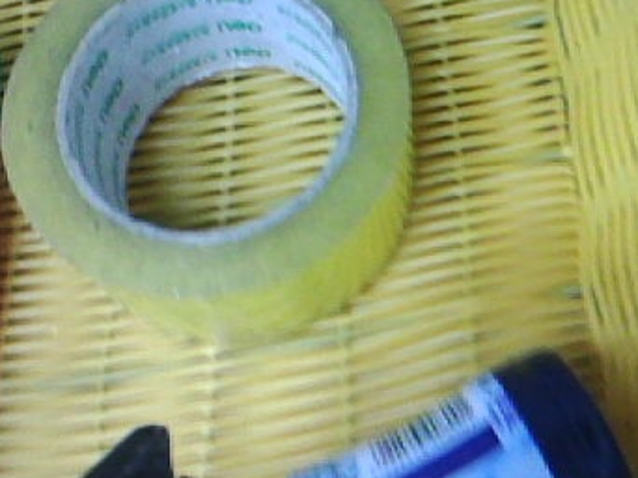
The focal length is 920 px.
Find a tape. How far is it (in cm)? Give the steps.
Location: (189, 8)
Endpoints: (57, 3), (391, 254)
Span in the image = sqrt((391 - 57)**2 + (254 - 3)**2) = 418 px
Actual span ~ 11.9 cm
Distance from the camera = focal length * actual span / span in the image = 920 * 11.9 / 418 = 26.2 cm
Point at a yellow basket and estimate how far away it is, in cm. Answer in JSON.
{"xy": [603, 217], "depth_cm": 27.2}
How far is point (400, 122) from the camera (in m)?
0.246
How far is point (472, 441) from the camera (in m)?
0.218
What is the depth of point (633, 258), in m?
0.257
